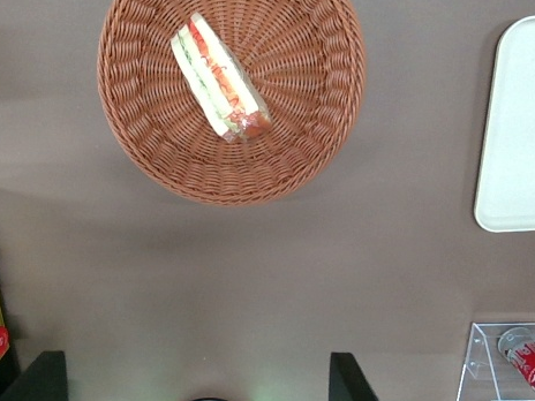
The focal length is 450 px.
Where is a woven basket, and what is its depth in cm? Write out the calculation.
Pixel: (271, 1)
Edge pixels: (98, 69), (363, 69)
Span in the image = 363 - 98 = 265 px
True span ~ 29.0 cm
Depth = focal length * true span / span in the image = 450 * 29.0 / 265 = 49.2 cm
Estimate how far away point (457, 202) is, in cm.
59.2
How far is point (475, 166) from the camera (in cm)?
57.4
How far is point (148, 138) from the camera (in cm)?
54.2
